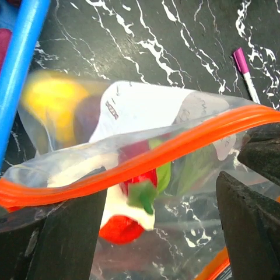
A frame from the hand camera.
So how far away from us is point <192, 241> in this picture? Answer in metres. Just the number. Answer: 0.414
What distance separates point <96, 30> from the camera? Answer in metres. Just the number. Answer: 0.345
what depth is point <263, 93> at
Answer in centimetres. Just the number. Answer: 42.4
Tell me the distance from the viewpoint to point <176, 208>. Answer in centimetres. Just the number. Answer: 40.1
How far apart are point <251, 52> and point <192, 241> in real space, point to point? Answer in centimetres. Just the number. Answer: 33.3
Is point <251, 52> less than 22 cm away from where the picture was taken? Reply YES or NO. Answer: NO
